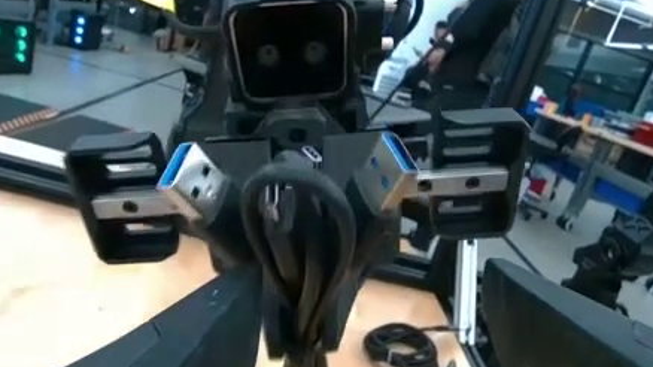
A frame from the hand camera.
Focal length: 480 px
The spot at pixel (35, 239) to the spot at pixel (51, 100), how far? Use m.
3.656
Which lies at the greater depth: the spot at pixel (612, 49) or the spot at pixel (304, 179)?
spot at pixel (612, 49)
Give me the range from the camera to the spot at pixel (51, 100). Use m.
3.637
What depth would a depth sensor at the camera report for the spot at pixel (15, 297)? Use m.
0.416
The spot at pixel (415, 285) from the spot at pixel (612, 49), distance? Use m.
4.911
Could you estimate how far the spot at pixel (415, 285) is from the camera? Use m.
0.657
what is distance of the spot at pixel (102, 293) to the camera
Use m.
0.455
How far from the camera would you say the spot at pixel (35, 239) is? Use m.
0.508
